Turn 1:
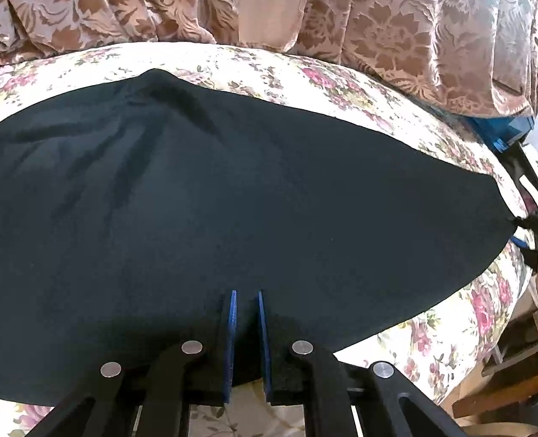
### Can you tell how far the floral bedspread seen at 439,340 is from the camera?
It's about 0.155 metres away.

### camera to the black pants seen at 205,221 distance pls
Roughly 0.146 metres.

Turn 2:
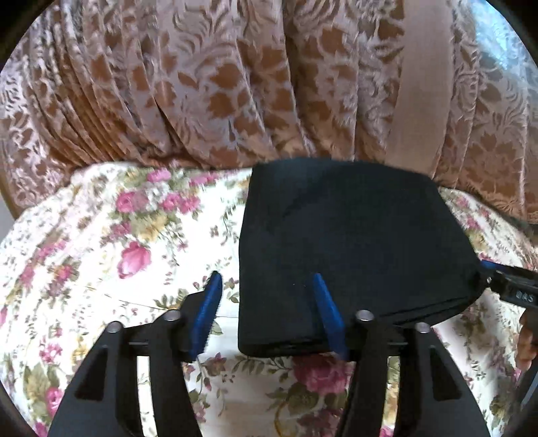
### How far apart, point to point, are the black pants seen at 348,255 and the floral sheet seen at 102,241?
That's roughly 0.339 metres.

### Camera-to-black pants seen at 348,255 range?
0.171 metres from the camera.

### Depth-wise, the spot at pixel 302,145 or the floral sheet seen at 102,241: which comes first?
The floral sheet seen at 102,241, I think.

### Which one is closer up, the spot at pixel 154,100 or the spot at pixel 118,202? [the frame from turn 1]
The spot at pixel 118,202.

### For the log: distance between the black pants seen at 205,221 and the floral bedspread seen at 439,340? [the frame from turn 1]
Straight line: 0.192 metres.

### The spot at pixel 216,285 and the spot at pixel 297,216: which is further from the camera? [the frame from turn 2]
The spot at pixel 297,216 is the more distant one.

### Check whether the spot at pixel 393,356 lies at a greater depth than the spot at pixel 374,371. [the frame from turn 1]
yes

